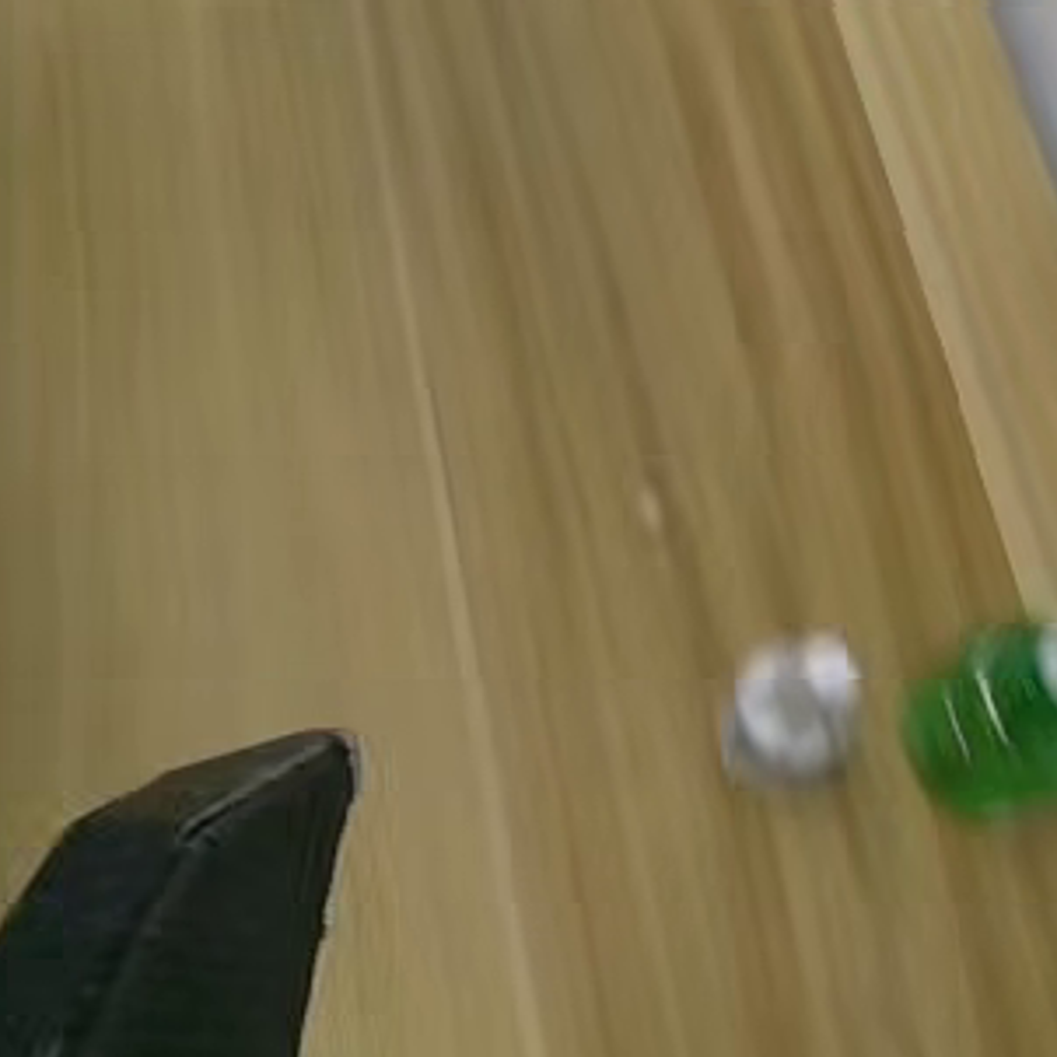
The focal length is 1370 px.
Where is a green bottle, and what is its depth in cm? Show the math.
Pixel: (1020, 726)
Edge pixels: (1029, 623), (1044, 801)
Size in pixels = √((1044 - 1029)² + (801 - 623)²) = 179 px
True size ≈ 4.0 cm
Depth = focal length · true size / size in pixels = 1370 · 4.0 / 179 = 30.6 cm
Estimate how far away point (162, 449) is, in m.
0.29
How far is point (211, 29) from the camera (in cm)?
33.3
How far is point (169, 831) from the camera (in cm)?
7.7
